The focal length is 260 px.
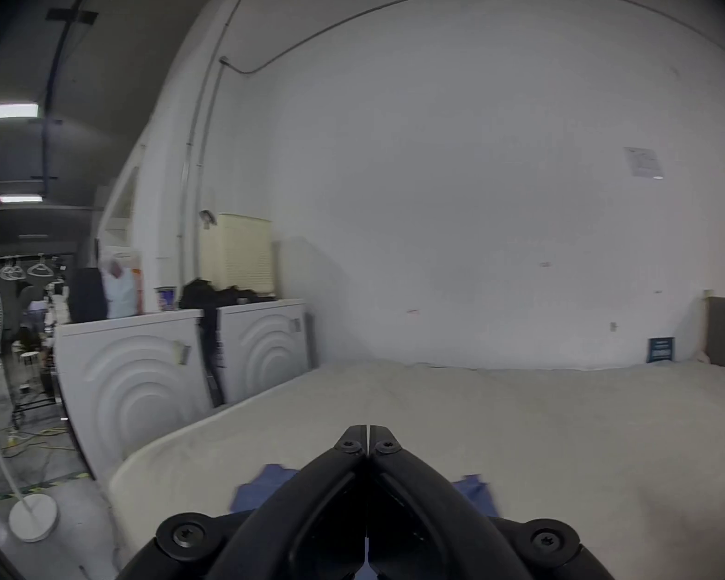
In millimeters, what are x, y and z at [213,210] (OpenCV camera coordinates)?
(-1176, -648, 1828)

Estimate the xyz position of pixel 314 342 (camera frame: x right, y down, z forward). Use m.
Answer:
(-0.301, 0.323, 1.596)

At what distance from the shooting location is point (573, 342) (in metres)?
0.916

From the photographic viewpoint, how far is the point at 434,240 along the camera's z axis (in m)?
1.232

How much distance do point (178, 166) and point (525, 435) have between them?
2.418 m

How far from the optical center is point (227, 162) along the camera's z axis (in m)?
1.927

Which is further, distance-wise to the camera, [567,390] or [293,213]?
[293,213]

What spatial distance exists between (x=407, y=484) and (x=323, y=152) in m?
1.760

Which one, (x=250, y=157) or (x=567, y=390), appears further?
(x=250, y=157)

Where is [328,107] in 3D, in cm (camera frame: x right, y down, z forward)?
(-23.2, -123.6, 151.0)

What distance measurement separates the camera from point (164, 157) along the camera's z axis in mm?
1411

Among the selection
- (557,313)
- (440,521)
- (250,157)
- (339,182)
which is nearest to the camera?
(440,521)

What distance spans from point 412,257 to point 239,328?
872 millimetres

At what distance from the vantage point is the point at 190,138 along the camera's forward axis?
1.591m

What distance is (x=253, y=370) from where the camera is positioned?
3.559ft

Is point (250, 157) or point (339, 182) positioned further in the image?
point (250, 157)

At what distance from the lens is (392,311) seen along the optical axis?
1347mm

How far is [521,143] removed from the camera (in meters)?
1.003

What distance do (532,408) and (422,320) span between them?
0.714 m

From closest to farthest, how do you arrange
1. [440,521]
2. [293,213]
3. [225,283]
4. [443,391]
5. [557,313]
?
[440,521]
[443,391]
[557,313]
[225,283]
[293,213]

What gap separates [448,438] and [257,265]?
1337 millimetres

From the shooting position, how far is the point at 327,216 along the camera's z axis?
5.015 ft

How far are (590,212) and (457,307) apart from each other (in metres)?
0.802
